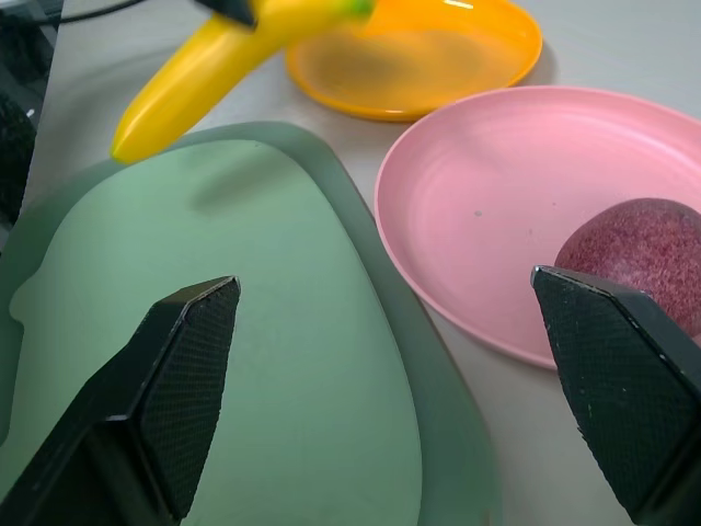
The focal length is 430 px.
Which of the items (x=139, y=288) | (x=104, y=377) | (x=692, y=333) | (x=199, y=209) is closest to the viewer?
(x=104, y=377)

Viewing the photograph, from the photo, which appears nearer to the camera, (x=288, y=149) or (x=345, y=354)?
(x=345, y=354)

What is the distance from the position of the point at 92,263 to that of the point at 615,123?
323 mm

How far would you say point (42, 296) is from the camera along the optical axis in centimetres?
23.1

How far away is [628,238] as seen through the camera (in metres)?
0.163

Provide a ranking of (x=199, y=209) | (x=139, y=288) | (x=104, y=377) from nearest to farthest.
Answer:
(x=104, y=377)
(x=139, y=288)
(x=199, y=209)

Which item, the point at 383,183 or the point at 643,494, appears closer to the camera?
the point at 643,494

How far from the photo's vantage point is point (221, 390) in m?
0.089

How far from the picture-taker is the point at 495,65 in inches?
13.22

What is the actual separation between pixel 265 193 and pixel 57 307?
0.422 feet

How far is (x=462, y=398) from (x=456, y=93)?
234 mm

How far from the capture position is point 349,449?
0.544ft

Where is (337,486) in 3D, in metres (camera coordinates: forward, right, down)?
(0.158, -0.003, 0.082)

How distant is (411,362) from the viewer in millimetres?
186

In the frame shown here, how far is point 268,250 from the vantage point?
0.236 metres

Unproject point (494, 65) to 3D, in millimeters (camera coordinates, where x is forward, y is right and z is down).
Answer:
(336, 118, -156)

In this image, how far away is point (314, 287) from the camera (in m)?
0.216

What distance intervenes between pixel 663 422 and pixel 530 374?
12.3 cm

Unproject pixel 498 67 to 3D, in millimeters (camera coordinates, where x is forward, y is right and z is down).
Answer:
(332, 120, -152)

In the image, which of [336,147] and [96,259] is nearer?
[96,259]

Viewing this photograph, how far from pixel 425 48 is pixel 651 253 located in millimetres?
282

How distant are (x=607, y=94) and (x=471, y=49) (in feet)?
0.434

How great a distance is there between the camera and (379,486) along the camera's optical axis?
0.156m
